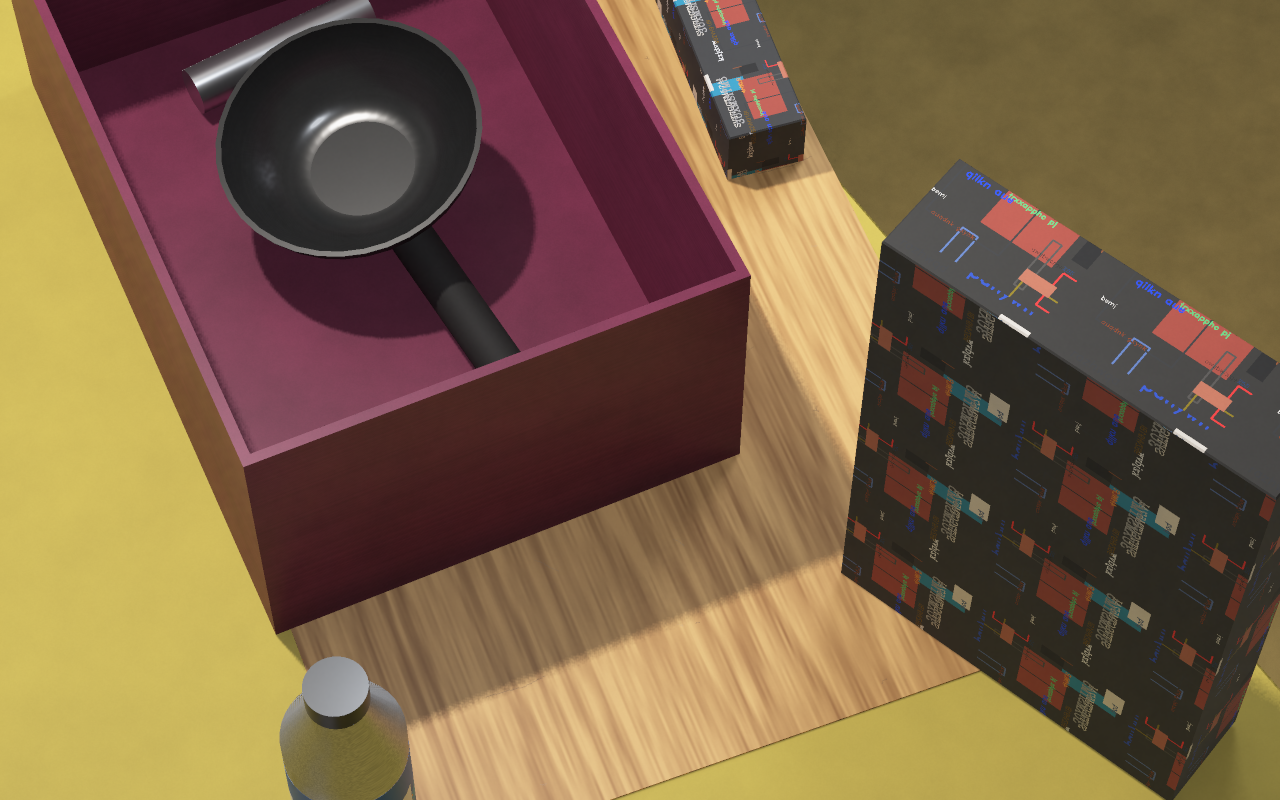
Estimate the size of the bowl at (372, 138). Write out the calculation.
True size ≈ 14.2 cm
Edges: (216, 138), (480, 138)
Size in pixels = 480 - 216 = 264 px
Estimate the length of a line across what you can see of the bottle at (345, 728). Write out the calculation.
True size ≈ 5.7 cm
Edges: (280, 728), (406, 728)
Size in pixels = 406 - 280 = 126 px
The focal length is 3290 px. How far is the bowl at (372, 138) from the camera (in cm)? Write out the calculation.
Depth = focal length × true size / size in pixels = 3290 × 14.2 / 264 = 177.0 cm
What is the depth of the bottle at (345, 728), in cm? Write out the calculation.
Depth = focal length × true size / size in pixels = 3290 × 5.7 / 126 = 148.8 cm
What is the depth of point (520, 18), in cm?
181.0
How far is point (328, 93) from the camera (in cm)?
178.9
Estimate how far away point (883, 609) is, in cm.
167.6
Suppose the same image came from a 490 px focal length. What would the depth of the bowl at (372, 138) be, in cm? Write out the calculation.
Depth = focal length × true size / size in pixels = 490 × 14.2 / 264 = 26.4 cm
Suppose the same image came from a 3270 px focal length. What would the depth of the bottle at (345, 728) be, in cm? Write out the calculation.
Depth = focal length × true size / size in pixels = 3270 × 5.7 / 126 = 147.9 cm
